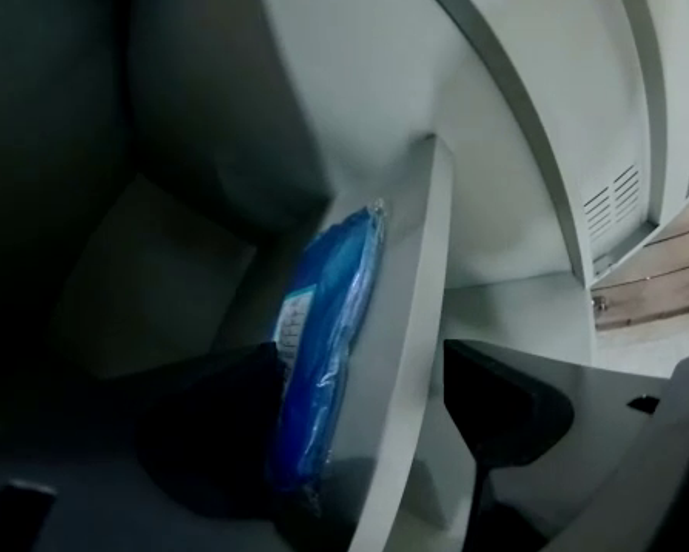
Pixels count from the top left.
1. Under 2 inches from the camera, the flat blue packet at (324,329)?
No
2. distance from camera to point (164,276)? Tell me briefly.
It's 11.9 inches away.
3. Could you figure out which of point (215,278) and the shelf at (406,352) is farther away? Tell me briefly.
I think point (215,278).
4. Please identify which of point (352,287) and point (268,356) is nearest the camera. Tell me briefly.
The nearer one is point (268,356).
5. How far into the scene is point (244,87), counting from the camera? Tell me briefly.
Close to 4.8 inches.
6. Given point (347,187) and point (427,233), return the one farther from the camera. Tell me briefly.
Looks like point (347,187).
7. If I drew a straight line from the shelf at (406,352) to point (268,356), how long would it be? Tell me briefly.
Looks like 1.8 inches.
